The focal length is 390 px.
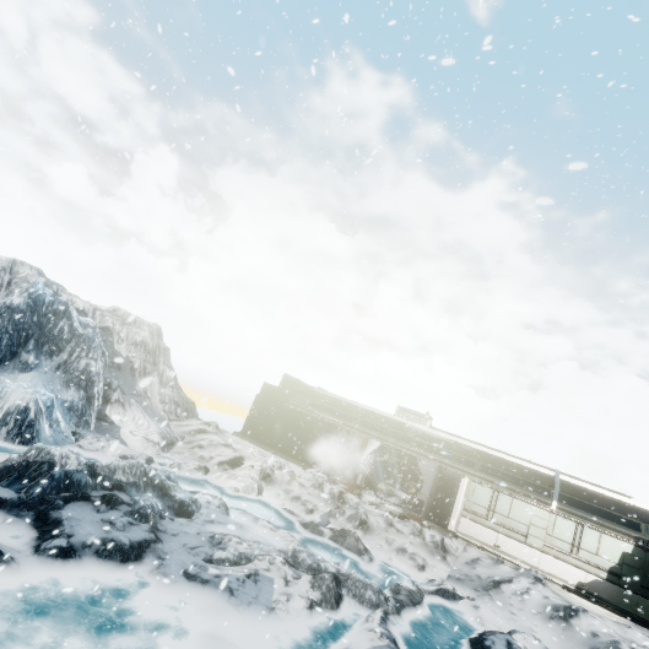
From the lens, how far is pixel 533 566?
16853 millimetres

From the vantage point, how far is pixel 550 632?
12.2 meters

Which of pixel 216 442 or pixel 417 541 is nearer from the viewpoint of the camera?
pixel 417 541

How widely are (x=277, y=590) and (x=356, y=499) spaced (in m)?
10.8

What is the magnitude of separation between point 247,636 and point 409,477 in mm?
21309

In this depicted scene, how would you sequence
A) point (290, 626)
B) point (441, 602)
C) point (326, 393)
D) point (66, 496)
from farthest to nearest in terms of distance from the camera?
point (326, 393), point (441, 602), point (66, 496), point (290, 626)

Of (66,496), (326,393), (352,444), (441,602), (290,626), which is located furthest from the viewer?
(326,393)

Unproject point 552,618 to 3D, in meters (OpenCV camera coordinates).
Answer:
(7.78, 10.06, 12.78)

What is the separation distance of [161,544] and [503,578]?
12.5 m

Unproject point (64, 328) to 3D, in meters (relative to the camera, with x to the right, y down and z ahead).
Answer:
(-12.56, 0.28, 19.92)

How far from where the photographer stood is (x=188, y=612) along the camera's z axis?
768cm

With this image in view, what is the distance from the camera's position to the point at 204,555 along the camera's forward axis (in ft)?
31.6

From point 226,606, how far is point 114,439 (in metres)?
11.3

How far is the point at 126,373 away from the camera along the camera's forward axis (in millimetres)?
22452

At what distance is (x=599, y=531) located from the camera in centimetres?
1625

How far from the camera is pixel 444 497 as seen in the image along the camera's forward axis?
1954cm

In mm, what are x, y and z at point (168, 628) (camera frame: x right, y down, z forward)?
(-2774, 5514, 7203)

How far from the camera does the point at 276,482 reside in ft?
59.9

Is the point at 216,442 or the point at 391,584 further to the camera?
the point at 216,442

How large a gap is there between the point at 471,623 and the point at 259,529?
7.28m

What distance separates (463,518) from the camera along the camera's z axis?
1873 cm

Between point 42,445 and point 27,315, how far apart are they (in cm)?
1086

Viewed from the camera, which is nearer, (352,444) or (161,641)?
(161,641)
